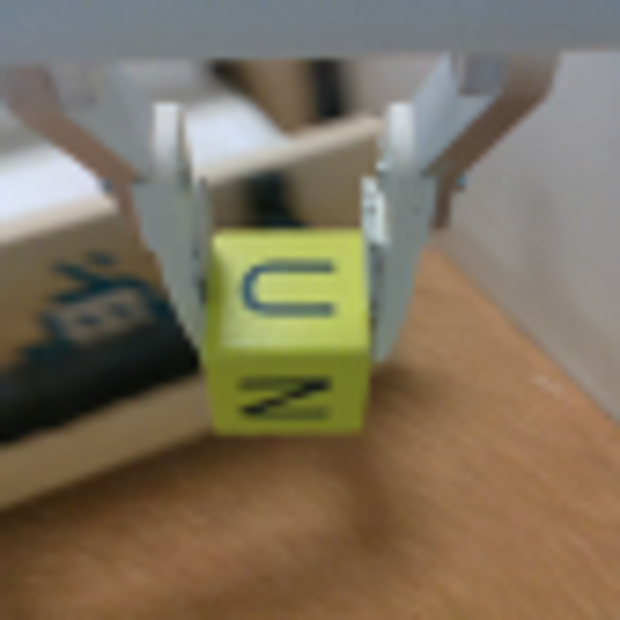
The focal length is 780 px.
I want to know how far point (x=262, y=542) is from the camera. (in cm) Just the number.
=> 43.4
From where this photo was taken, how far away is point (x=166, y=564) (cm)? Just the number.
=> 42.7
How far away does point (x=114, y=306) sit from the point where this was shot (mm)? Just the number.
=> 404
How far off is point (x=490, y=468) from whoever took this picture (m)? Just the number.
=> 0.458
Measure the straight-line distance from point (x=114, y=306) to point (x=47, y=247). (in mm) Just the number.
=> 51
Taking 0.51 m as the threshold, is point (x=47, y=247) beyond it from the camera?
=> no
